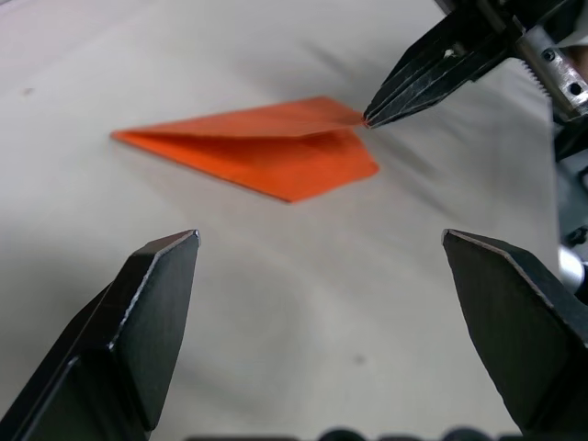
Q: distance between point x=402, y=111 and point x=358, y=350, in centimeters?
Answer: 11.5 cm
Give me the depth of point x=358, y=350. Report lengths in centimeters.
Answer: 15.6 cm
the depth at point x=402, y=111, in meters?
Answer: 0.179 m
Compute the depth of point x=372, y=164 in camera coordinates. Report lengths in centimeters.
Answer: 22.0 cm
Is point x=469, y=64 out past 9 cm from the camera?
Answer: Yep
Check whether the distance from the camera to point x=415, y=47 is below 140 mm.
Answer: Nope
